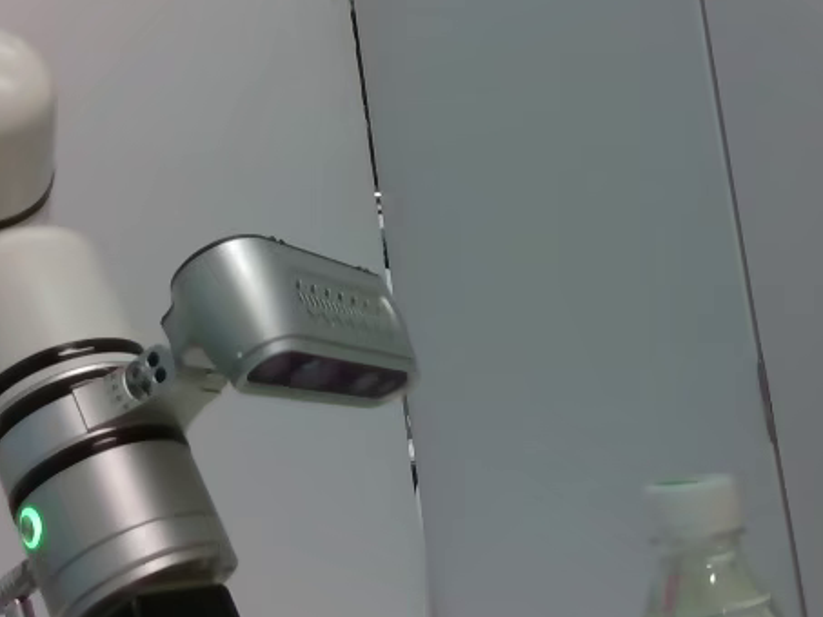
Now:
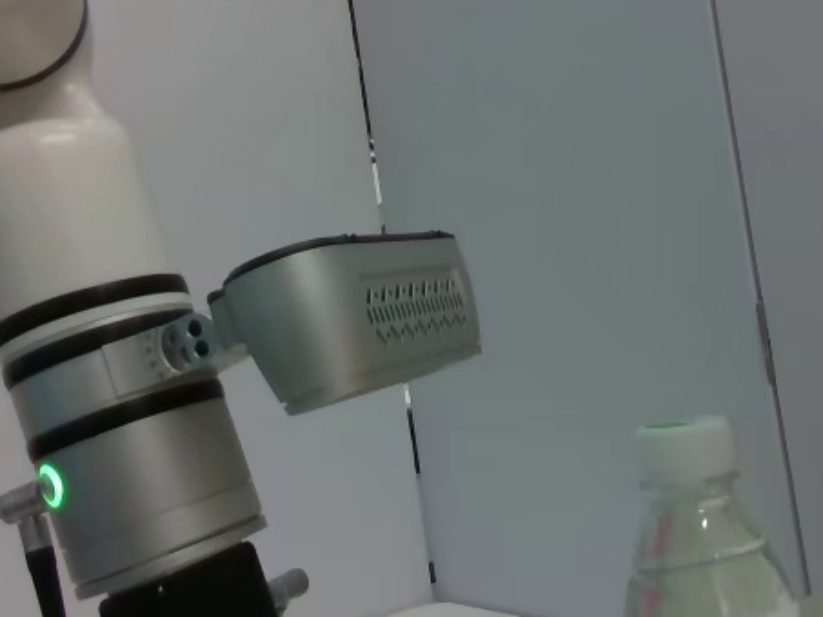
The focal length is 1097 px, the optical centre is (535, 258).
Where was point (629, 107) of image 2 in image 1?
[632, 171]
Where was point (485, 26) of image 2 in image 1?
[492, 91]
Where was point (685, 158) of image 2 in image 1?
[687, 220]
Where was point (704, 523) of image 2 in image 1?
[711, 578]
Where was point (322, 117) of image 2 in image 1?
[331, 177]
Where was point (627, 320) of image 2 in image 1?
[630, 377]
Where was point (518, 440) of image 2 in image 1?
[522, 496]
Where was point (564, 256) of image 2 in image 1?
[568, 314]
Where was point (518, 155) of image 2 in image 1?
[523, 215]
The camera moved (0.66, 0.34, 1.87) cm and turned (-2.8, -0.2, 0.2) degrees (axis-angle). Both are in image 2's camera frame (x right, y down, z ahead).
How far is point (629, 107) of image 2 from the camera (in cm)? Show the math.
Same point in image 1: (632, 171)
Lens distortion: small
Corrected for the turn = (632, 171) rotated by (2.8, 0.2, -0.2) degrees = (636, 116)
Shift in y = 116 - 107 = 9 px, too small to triangulate
Estimated depth ≈ 70.7 cm
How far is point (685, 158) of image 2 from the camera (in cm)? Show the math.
Same point in image 1: (687, 220)
Lens distortion: small
Corrected for the turn = (687, 220) rotated by (2.8, 0.2, -0.2) degrees = (691, 166)
Shift in y = 166 - 158 = 8 px, too small to triangulate
Estimated depth ≈ 67.4 cm
